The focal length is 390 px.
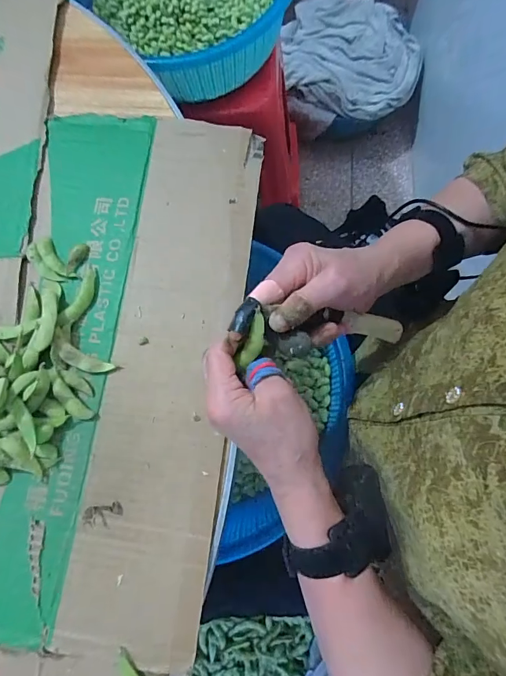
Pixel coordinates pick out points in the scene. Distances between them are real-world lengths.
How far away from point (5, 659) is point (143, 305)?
30.3 centimetres

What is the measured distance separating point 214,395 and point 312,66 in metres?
1.137

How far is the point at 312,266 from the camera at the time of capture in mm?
312

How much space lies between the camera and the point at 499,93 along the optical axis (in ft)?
3.785

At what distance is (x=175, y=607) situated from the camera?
12.01 inches

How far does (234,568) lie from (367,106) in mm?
1140

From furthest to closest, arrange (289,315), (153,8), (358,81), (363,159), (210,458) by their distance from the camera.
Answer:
(363,159) → (358,81) → (153,8) → (210,458) → (289,315)

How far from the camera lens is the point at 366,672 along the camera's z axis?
25.3 centimetres

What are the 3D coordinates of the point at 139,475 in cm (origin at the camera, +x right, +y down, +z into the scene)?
(-9.7, 11.8, 33.6)

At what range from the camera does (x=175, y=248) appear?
0.381 meters

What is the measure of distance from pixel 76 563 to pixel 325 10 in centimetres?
143.4

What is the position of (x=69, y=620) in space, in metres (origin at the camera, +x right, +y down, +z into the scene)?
(-0.147, 0.225, 0.313)

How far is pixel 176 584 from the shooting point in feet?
1.018

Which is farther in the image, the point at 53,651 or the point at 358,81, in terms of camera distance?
the point at 358,81

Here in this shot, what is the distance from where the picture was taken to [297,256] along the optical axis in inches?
12.30

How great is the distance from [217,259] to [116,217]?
11.4 centimetres

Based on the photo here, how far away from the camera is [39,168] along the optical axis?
1.356ft

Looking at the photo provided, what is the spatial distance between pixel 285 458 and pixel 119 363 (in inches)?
7.09

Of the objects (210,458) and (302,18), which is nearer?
(210,458)

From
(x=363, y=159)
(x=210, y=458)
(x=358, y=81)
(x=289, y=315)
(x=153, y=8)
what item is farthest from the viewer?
(x=363, y=159)

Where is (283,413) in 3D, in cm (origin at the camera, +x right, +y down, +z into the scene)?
(2.1, 5.1, 26.5)

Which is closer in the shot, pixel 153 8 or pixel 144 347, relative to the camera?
pixel 144 347

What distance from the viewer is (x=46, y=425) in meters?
0.338
